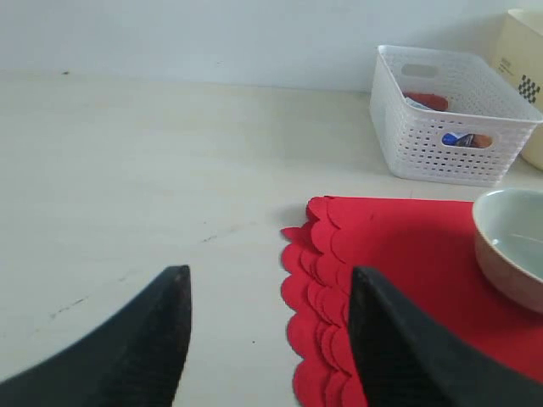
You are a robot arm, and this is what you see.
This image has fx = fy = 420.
In camera coordinates, the spot at pixel (221, 101) has a depth of 614 mm.
In this image, the depth of the spot at pixel (414, 311) is roughly 91 mm.
Of the spot at pixel (326, 184) and the spot at pixel (427, 380), the one in front from the camera's view is the spot at pixel (427, 380).
From the lens, the spot at pixel (285, 42) is about 628 mm away.
The distance from the camera to the spot at pixel (28, 294) comes out to 318 mm.
The distance from the spot at pixel (285, 42) to the spot at pixel (414, 311) is 588 mm.
The distance from the camera to the spot at pixel (410, 19) is 610 mm.
The vector from the spot at pixel (221, 101) to the spot at pixel (410, 19) has a length of 299 mm.
